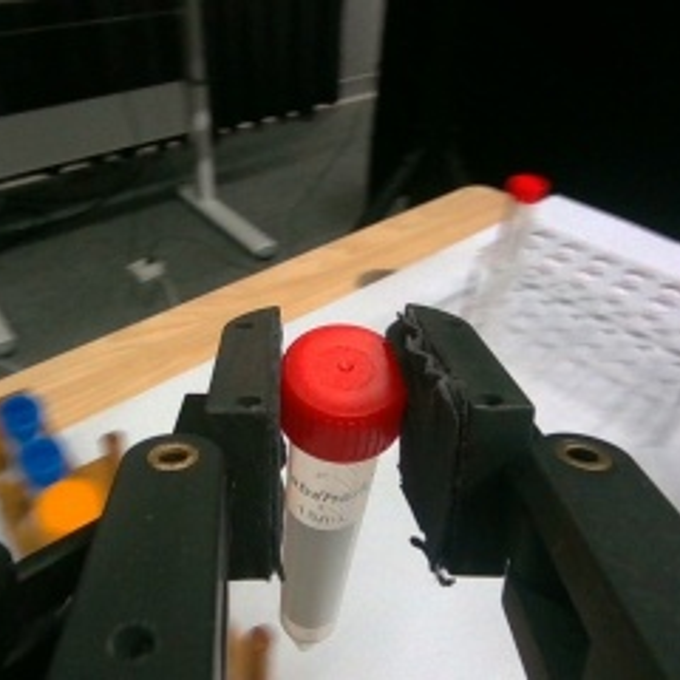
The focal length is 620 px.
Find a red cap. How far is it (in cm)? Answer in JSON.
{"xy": [344, 383], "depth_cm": 8.6}
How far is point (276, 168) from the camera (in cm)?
220.9
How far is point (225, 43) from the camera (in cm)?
221.4
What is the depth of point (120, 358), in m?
0.48
